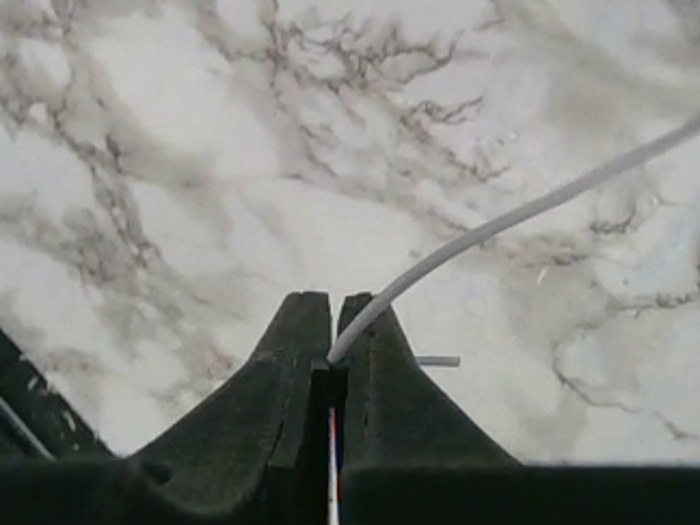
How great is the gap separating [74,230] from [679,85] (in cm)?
27.9

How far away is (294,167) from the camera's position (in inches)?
14.68

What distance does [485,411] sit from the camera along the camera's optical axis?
1.070 feet

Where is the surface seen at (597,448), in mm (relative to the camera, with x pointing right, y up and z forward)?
(90, -67, 309)

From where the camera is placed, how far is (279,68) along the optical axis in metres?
0.384

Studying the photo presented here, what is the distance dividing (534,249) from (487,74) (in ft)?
0.253

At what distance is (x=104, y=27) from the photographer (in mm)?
426

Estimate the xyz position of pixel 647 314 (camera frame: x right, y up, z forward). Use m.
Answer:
(0.109, -0.019, 0.310)

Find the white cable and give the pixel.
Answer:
[547,202]

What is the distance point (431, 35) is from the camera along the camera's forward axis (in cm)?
36.0

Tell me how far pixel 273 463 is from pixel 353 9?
327 millimetres

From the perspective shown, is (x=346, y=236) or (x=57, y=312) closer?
(x=346, y=236)

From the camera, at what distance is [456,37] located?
1.167ft

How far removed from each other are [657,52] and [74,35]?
0.936 feet

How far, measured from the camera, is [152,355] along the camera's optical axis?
0.382 metres

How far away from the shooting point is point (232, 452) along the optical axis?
0.080 meters

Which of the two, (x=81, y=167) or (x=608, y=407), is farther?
(x=81, y=167)

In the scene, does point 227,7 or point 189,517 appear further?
point 227,7
